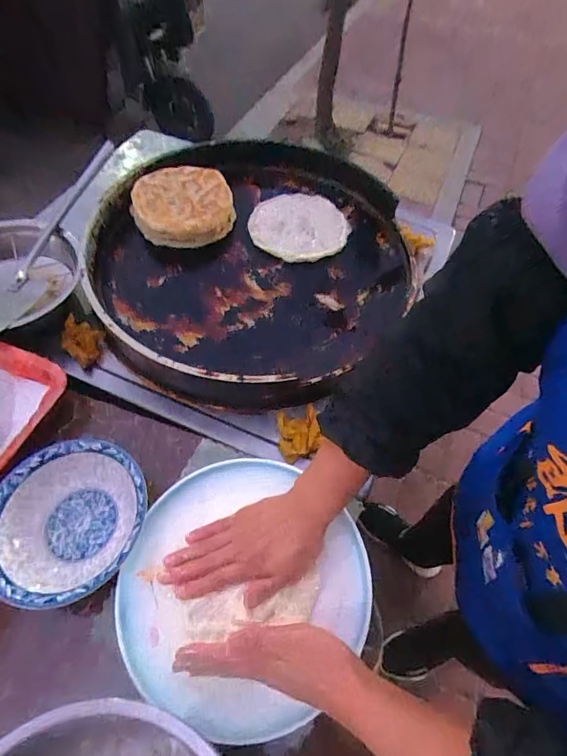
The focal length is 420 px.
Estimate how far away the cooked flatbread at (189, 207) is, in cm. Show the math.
Endpoints: (130, 210), (235, 210)
Physical size ≈ 18.7 cm
Size in pixels = 235 - 130 = 105 px
Distance = focal length × physical size / size in pixels = 420 × 18.7 / 105 = 74.8 cm
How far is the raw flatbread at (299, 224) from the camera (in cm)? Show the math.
Endpoints: (247, 228), (351, 228)
Physical size ≈ 18.5 cm
Size in pixels = 351 - 247 = 104 px
Distance = focal length × physical size / size in pixels = 420 × 18.5 / 104 = 74.7 cm
